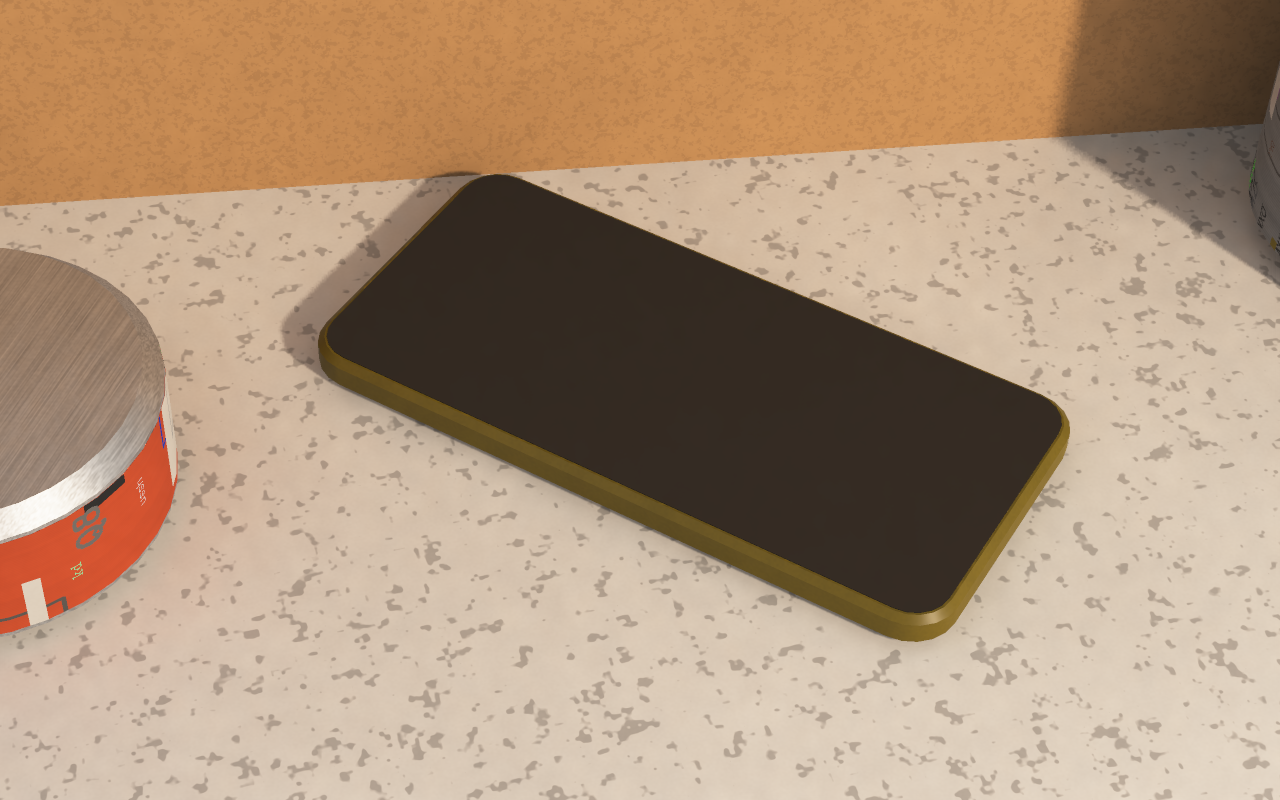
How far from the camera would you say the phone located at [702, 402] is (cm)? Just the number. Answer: 54.1
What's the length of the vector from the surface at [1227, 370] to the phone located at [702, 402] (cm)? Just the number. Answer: 11.9
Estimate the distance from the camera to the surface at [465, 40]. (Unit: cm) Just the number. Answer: 57.4
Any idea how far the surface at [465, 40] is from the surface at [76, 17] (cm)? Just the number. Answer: 8.6
